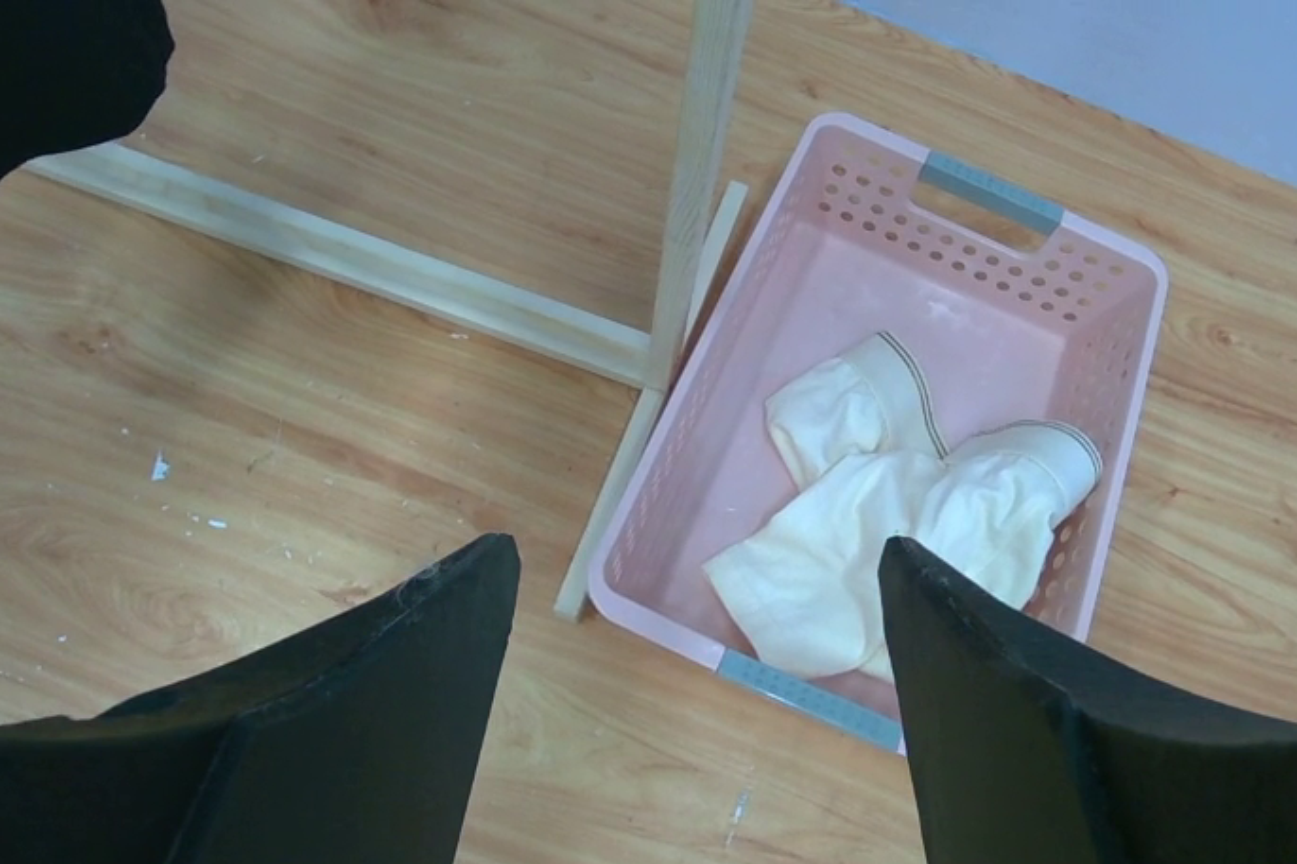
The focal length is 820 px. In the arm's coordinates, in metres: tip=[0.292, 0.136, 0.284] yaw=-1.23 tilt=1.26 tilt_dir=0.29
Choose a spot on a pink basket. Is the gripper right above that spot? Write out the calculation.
Pink basket: at (1071, 284)
Going straight down, the gripper lands at: (638, 698)
Gap right in the image ≈ 0.234 m
Gap up in the image ≈ 0.227 m
Image right, in the arm's axes = (cos(yaw), sin(yaw)) = (cos(-1.23), sin(-1.23)) = (0.334, -0.942)
Image up, in the arm's axes = (-sin(yaw), cos(yaw)) = (0.942, 0.334)
Move = gap right × image right + gap up × image up = 0.234 × (0.334, -0.942) + 0.227 × (0.942, 0.334) = (0.292, -0.145) m
Target = tip + move = (0.292, 0.136) + (0.292, -0.145) = (0.584, -0.009) m
Length of the move = √(0.292² + (-0.145)²) = 0.326 m
Lined up (within 0.02 m)? 0.326 ≥ 0.02, so no
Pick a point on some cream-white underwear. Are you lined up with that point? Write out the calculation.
Cream-white underwear: at (891, 511)
Going straight down, the gripper lands at: (638, 698)
Gap right in the image ≈ 0.116 m
Gap up in the image ≈ 0.084 m
Image right, in the arm's axes = (cos(yaw), sin(yaw)) = (cos(-1.23), sin(-1.23)) = (0.334, -0.942)
Image up, in the arm's axes = (-sin(yaw), cos(yaw)) = (0.942, 0.334)
Move = gap right × image right + gap up × image up = 0.116 × (0.334, -0.942) + 0.084 × (0.942, 0.334) = (0.118, -0.081) m
Target = tip + move = (0.292, 0.136) + (0.118, -0.081) = (0.410, 0.055) m
Length of the move = √(0.118² + (-0.081)²) = 0.143 m
Lined up (within 0.02 m)? 0.143 ≥ 0.02, so no
